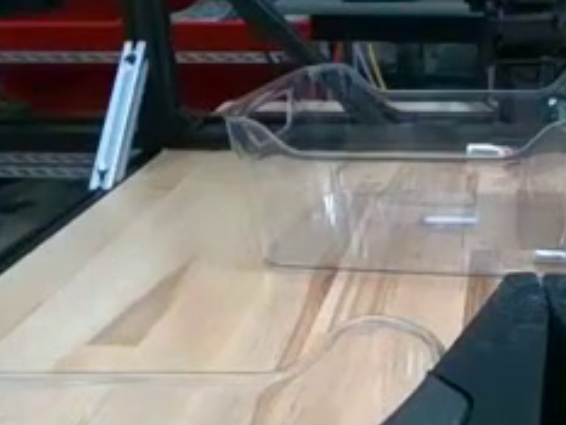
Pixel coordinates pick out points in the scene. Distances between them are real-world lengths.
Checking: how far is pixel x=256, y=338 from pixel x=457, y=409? About 0.409 m.
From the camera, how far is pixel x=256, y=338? About 0.471 m.
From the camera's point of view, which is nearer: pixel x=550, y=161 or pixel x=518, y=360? Pixel x=518, y=360.
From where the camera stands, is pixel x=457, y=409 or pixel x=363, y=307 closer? Pixel x=457, y=409.
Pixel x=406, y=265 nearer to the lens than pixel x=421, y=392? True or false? False.
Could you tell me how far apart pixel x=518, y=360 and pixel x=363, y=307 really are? About 0.417 m.
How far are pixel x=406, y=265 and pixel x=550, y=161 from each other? About 0.122 m.
